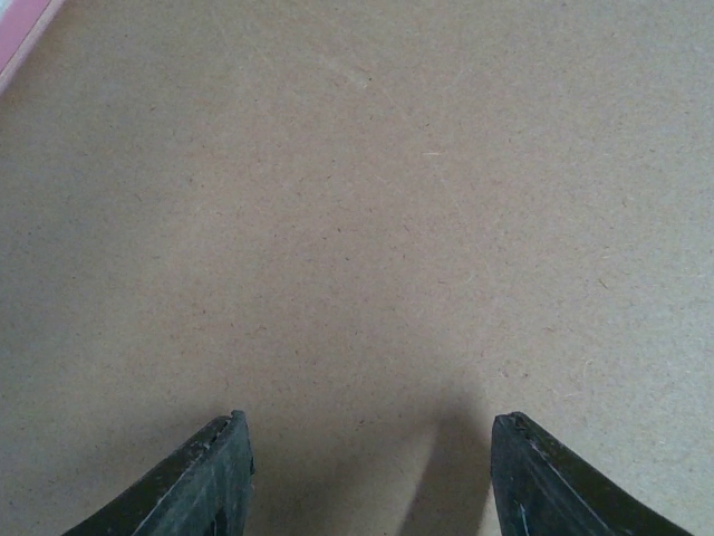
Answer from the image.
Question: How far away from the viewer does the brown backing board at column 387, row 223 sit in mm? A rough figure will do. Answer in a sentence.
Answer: The camera's distance to the brown backing board at column 387, row 223 comes out to 112 mm.

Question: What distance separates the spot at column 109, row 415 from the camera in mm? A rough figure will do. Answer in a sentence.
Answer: The estimated depth of the spot at column 109, row 415 from the camera is 101 mm.

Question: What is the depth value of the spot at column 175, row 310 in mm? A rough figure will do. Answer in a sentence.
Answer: Relative to the camera, the spot at column 175, row 310 sits at a depth of 105 mm.

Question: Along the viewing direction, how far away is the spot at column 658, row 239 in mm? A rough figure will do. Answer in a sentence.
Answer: The distance from the camera to the spot at column 658, row 239 is 119 mm.

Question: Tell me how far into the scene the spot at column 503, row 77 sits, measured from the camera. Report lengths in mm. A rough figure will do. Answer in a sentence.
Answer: The estimated depth of the spot at column 503, row 77 from the camera is 122 mm.

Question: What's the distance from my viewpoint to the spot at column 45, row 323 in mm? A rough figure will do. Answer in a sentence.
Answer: In camera coordinates, the spot at column 45, row 323 has a depth of 104 mm.

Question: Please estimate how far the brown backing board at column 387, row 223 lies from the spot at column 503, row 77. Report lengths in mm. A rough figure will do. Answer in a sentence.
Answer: distance from the brown backing board at column 387, row 223 to the spot at column 503, row 77 is roughly 49 mm

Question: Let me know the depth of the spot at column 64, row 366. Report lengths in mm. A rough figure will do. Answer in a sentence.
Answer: From the viewpoint of this photo, the spot at column 64, row 366 is 102 mm away.

